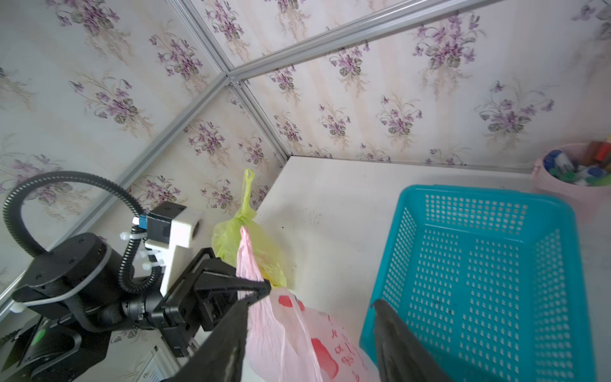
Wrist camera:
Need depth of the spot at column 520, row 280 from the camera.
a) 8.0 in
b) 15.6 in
b)
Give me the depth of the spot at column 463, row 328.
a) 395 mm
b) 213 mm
a)
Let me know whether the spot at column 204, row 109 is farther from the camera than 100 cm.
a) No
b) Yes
a)
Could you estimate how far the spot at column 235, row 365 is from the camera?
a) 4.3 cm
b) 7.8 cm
b)
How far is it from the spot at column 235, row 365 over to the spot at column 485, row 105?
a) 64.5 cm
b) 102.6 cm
a)
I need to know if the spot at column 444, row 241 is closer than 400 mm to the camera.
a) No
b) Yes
a)
